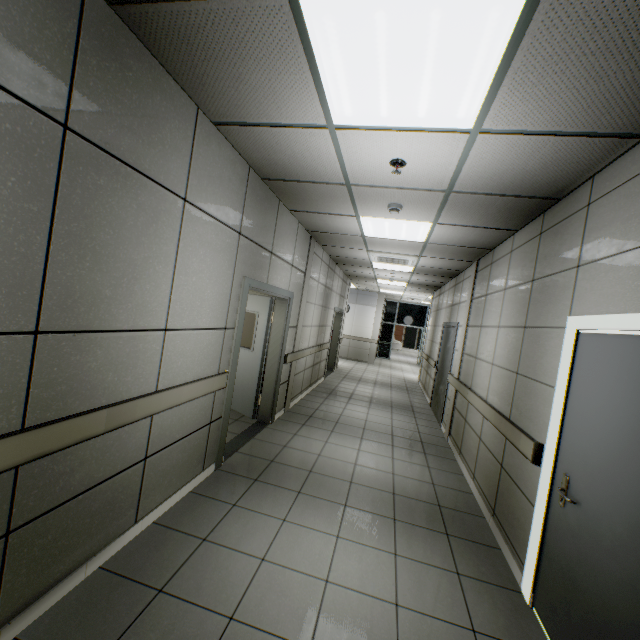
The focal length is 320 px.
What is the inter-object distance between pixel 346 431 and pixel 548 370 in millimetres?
3459

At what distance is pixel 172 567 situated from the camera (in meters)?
2.23

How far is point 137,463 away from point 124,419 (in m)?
0.50

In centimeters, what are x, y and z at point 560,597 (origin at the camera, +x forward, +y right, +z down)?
(207, 155, 179)

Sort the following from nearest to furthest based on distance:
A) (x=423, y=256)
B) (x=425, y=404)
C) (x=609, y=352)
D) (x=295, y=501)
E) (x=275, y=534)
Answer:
(x=609, y=352) → (x=275, y=534) → (x=295, y=501) → (x=423, y=256) → (x=425, y=404)

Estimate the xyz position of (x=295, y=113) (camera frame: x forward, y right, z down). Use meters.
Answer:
(2.28, -0.17, -1.47)

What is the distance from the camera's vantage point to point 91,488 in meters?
2.02

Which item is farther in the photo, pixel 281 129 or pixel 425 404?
pixel 425 404

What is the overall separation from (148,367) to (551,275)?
3.50 meters

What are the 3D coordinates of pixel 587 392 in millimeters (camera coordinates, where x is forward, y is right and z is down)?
(2129, 1780, 482)

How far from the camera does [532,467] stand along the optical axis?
2.71 metres

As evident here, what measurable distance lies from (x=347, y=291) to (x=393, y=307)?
7010 millimetres

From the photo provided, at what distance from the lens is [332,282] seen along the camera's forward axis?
336 inches

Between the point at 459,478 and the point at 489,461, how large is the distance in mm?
842

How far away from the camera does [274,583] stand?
7.34 feet

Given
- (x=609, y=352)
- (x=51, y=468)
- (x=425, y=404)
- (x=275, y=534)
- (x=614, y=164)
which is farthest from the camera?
(x=425, y=404)

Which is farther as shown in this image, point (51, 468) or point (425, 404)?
point (425, 404)

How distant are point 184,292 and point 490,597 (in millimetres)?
3331

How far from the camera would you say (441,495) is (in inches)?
150

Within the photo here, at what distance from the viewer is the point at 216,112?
2.42m

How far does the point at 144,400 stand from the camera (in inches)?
89.3

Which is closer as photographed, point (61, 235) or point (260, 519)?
point (61, 235)

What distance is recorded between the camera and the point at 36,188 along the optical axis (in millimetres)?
1459
